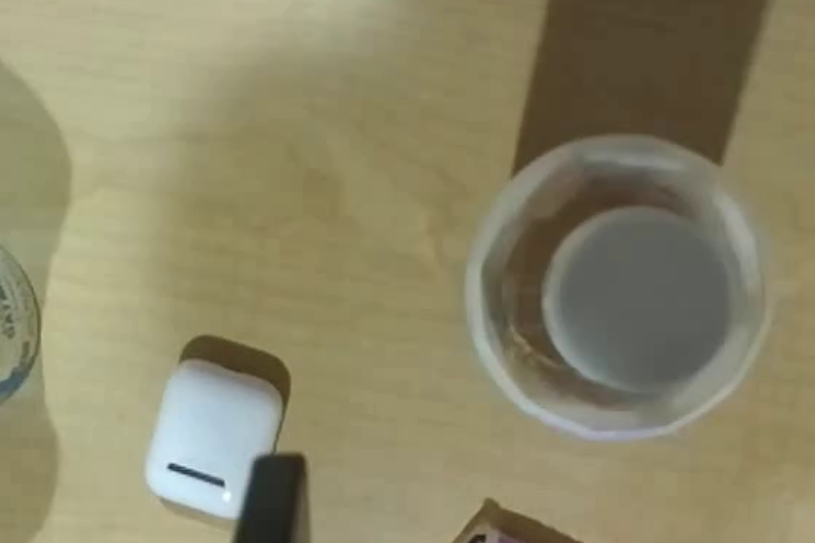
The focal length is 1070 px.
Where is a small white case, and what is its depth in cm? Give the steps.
Location: (217, 422)
Edge pixels: (190, 509), (233, 370)
Size in the image = sqrt((233 - 190)^2 + (509 - 370)^2) = 145 px
Real size: about 5.3 cm
Distance = focal length * real size / size in the image = 1070 * 5.3 / 145 = 39.1 cm
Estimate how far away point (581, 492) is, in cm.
39.1
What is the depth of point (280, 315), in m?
0.40
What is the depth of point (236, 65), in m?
0.39
